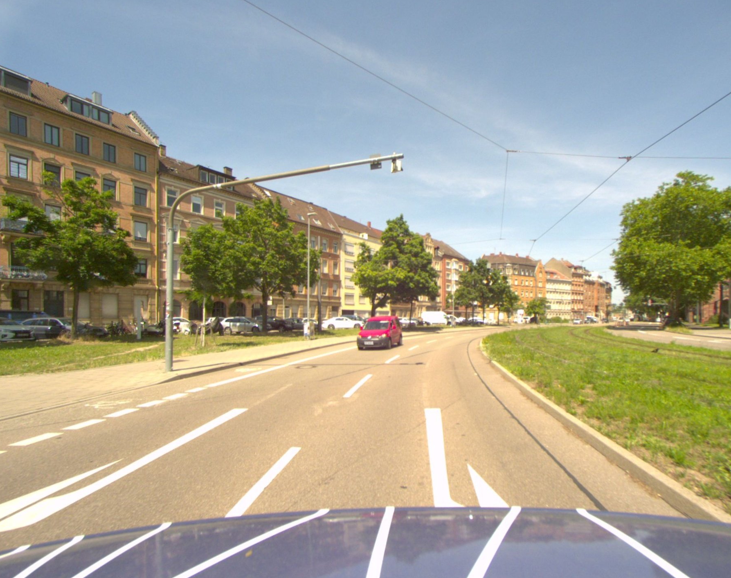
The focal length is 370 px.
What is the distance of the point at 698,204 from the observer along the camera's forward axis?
37.9 m

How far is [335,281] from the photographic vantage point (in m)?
59.0

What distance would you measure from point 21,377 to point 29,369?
1172 millimetres

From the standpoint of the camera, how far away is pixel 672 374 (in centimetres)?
885

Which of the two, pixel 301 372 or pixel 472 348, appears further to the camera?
pixel 472 348

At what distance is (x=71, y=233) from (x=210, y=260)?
23.5 feet

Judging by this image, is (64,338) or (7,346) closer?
(7,346)

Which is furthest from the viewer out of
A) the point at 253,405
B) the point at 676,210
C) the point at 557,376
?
the point at 676,210

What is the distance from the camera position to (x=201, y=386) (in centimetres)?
996

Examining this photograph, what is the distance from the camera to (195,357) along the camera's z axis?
621 inches

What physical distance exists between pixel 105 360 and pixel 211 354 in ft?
12.6

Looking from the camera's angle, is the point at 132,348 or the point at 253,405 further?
the point at 132,348

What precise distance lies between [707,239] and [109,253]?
52.8 metres

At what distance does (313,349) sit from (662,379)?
51.5 ft

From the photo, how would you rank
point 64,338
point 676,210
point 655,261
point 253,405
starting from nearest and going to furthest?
point 253,405, point 64,338, point 655,261, point 676,210

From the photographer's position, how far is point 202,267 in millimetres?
18686

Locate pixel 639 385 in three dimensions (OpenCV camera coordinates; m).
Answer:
(6.10, 2.15, 7.70)

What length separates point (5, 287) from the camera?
30.4 meters

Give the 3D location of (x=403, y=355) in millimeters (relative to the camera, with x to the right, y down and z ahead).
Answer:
(1775, 2951, 16128)

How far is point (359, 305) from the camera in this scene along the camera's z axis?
63320 mm

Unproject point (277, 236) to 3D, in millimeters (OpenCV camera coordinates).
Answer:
(-6025, -3577, 27178)

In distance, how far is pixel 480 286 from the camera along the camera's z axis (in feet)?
184

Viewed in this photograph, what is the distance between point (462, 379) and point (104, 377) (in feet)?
32.6
